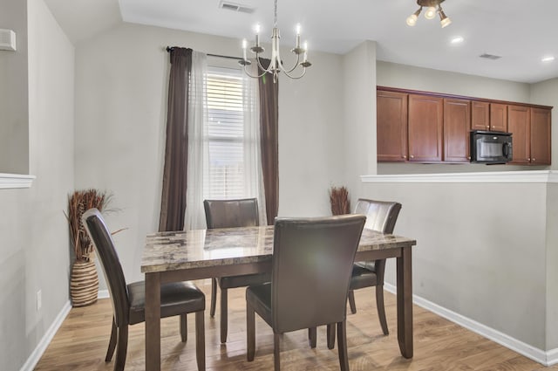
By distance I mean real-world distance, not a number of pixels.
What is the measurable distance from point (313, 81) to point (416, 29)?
1289 millimetres

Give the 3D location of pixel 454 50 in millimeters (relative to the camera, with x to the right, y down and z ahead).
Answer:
(2259, -1738, 4113)

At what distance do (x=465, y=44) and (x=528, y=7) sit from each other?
2.83ft

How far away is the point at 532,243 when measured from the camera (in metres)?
2.11

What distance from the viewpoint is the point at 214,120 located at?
368cm

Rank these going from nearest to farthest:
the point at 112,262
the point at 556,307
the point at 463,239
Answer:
the point at 112,262, the point at 556,307, the point at 463,239

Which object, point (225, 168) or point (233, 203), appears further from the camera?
point (225, 168)

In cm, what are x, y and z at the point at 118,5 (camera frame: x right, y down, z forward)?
(-151, -168, 299)

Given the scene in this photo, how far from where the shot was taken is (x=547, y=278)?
6.69ft

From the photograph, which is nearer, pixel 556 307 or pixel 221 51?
pixel 556 307

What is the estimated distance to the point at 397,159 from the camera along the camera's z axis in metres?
4.18

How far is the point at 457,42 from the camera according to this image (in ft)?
12.7

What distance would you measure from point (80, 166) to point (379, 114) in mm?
3459

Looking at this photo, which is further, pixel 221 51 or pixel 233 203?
pixel 221 51

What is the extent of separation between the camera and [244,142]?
12.3 ft

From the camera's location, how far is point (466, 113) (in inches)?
183

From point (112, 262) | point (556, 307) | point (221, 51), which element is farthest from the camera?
point (221, 51)

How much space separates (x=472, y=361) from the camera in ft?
6.75

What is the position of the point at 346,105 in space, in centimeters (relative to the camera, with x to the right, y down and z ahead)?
(89, -106, 423)

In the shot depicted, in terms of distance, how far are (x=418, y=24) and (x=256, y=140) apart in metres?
2.16

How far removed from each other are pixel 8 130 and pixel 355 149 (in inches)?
132

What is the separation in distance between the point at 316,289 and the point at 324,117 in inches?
116

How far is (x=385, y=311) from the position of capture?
288 cm
